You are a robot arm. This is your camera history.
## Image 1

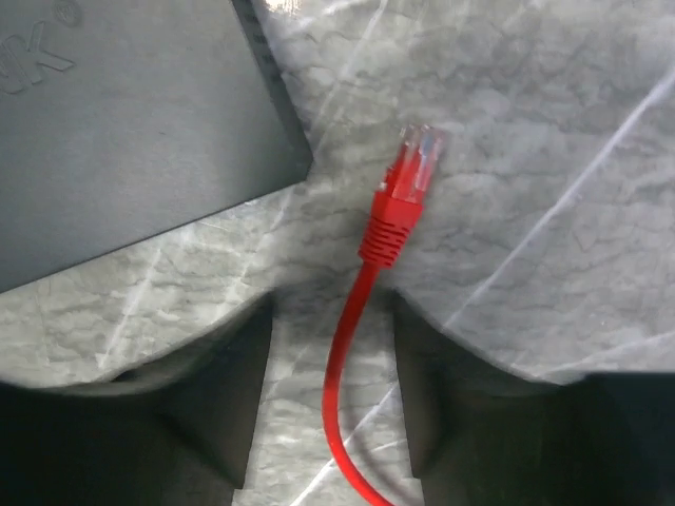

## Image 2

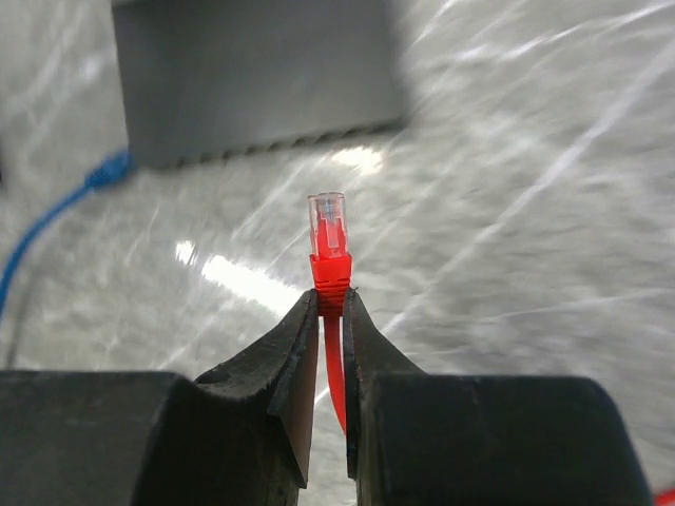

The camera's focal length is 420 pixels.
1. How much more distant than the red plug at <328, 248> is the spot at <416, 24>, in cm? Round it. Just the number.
10
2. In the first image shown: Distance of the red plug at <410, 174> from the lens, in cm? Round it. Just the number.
12
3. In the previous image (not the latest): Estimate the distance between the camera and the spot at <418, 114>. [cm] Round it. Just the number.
12
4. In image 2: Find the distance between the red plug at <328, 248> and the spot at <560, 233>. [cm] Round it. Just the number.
15
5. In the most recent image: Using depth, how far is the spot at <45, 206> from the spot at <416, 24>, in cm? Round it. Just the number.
27
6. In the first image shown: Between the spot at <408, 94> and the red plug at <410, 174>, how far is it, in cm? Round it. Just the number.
2
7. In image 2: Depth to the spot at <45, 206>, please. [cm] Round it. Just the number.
28
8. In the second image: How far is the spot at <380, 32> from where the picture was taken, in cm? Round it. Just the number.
21
